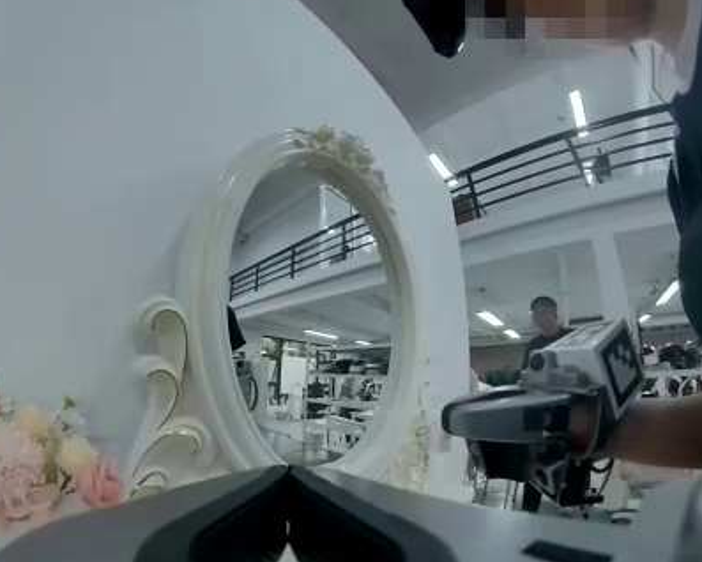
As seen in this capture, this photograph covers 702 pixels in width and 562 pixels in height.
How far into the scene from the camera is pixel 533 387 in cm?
23.1

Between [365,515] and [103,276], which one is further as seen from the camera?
[103,276]

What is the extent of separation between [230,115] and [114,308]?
0.370 metres

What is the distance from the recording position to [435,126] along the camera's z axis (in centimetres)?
428.3

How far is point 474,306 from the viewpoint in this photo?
494.8 cm

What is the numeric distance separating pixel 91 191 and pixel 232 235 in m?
0.179

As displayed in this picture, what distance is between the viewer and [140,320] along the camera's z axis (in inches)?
8.44

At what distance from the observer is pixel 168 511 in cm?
4.2

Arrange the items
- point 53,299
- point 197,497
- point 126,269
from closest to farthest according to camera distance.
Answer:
point 197,497 < point 53,299 < point 126,269

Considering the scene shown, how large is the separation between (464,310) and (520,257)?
240.9 cm

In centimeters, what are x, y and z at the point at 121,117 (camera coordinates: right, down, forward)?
(-28.9, -24.5, 26.4)

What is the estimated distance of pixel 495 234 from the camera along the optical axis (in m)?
3.100

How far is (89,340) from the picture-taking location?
6.94 inches

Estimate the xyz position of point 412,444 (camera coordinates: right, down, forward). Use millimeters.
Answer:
(155, 357, 536)

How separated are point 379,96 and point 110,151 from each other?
1073mm

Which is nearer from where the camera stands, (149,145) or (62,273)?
(62,273)

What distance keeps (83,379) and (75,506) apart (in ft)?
0.416

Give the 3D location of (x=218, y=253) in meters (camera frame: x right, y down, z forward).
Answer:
(-0.150, -0.036, 0.286)

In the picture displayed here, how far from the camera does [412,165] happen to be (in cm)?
103.9

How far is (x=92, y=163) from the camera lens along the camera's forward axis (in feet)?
0.736

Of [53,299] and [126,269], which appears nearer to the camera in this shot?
[53,299]

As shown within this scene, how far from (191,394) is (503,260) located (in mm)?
3532

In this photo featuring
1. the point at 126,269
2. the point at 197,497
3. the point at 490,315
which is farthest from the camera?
the point at 490,315
